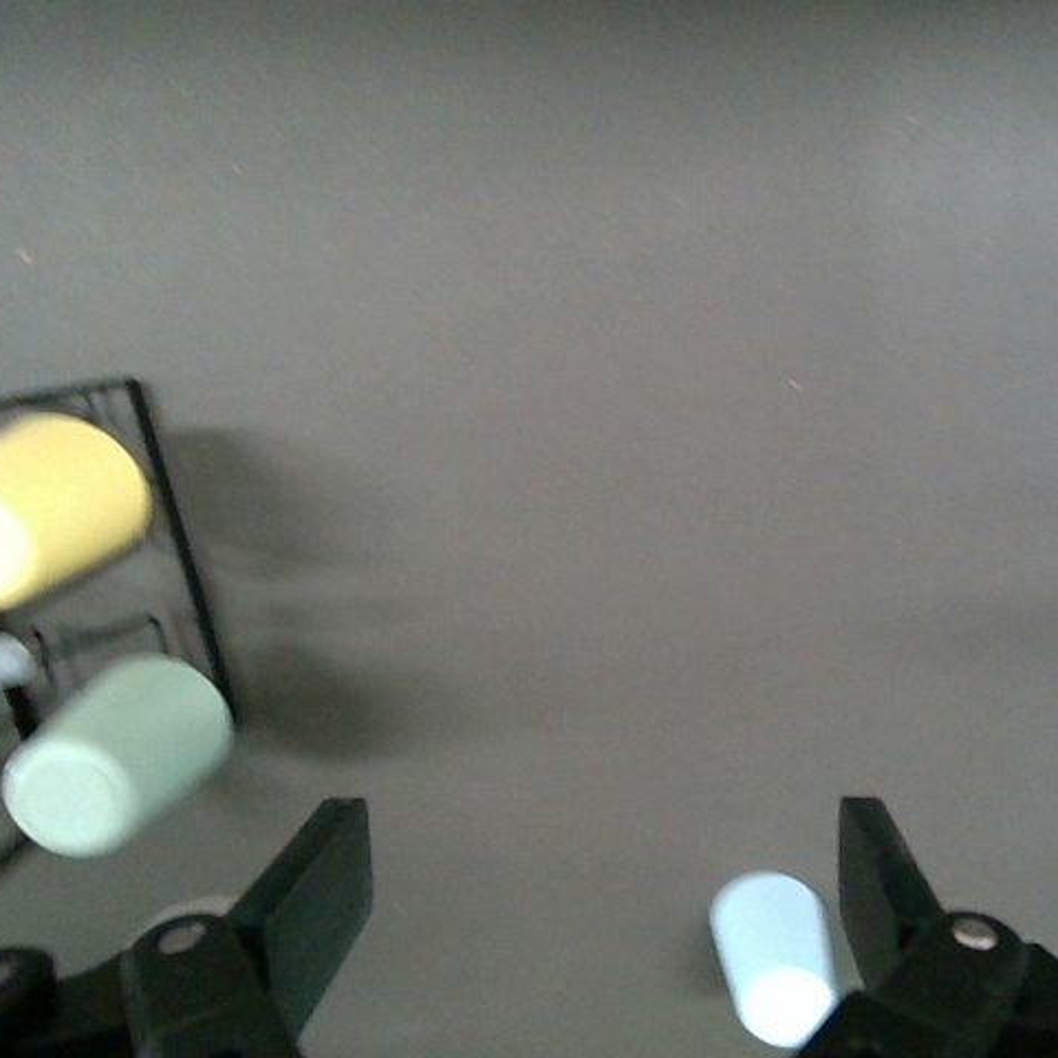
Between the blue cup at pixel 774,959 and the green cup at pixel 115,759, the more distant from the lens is the blue cup.
